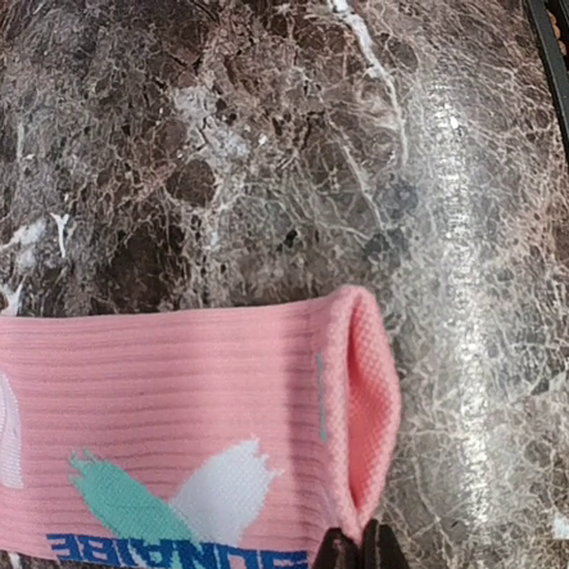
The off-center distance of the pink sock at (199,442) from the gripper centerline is 4.5 cm to the left.
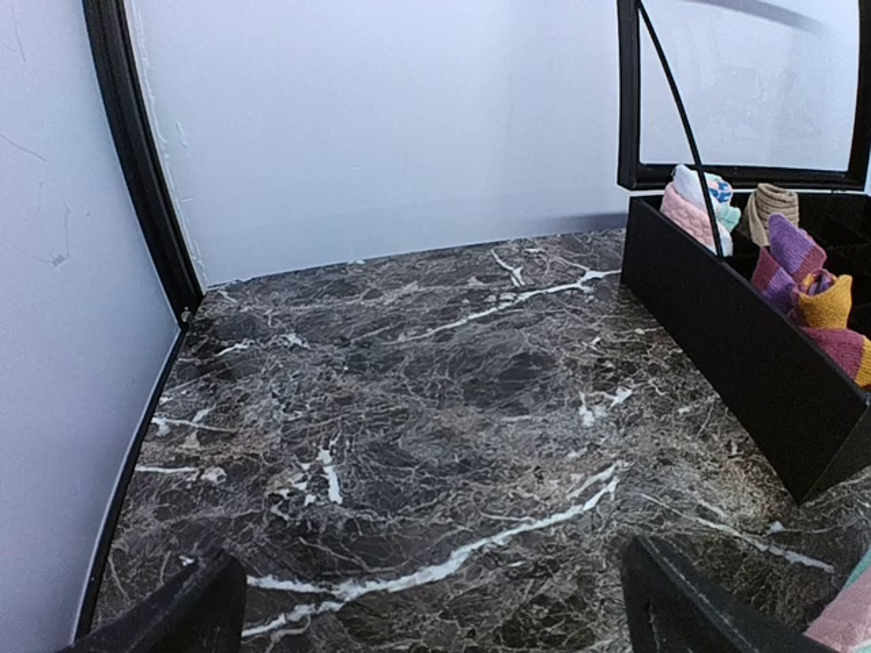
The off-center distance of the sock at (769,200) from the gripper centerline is 27.8 cm to the right.
